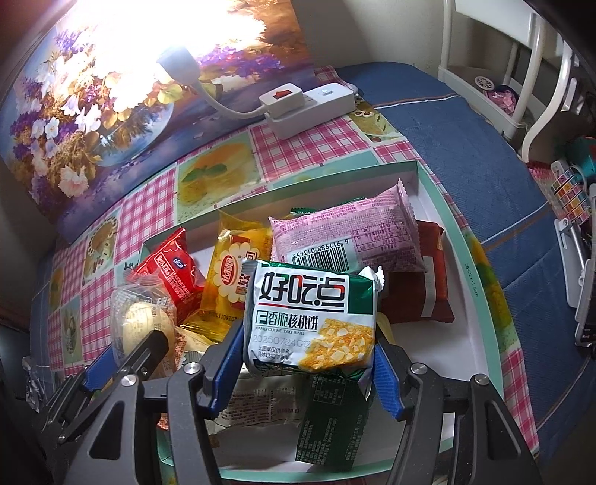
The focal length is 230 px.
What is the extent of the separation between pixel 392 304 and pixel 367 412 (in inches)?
2.95

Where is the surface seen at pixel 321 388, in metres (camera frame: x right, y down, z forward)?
(0.013, 0.080, 0.130)

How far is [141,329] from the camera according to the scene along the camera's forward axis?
0.13 meters

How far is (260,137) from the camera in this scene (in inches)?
10.48

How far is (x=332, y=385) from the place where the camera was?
0.13 metres

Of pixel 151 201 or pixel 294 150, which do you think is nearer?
pixel 294 150

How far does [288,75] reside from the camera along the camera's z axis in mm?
235

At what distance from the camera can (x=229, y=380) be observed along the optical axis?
80mm

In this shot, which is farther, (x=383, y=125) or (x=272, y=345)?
(x=383, y=125)

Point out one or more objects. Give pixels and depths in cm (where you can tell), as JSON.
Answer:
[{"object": "yellow bread pack", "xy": [232, 279], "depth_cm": 15.1}, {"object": "blue cloth", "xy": [466, 138], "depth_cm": 20.8}, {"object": "white power strip", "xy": [309, 102], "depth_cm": 23.0}, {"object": "bright lamp", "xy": [176, 60]}, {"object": "dark red packet", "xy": [421, 294], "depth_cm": 13.8}, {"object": "green-and-white walnut biscuit pack", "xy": [311, 315], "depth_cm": 10.1}]

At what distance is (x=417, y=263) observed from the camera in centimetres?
13.0

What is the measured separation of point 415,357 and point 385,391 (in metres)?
0.09

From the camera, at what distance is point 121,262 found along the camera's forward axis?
0.24m

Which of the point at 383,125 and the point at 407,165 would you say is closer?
the point at 407,165

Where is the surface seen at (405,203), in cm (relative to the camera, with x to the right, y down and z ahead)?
(6.7, -3.8, 13.4)

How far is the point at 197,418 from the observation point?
5.1 cm

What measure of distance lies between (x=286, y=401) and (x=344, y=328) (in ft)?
0.26

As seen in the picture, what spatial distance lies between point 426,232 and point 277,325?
12.8 centimetres
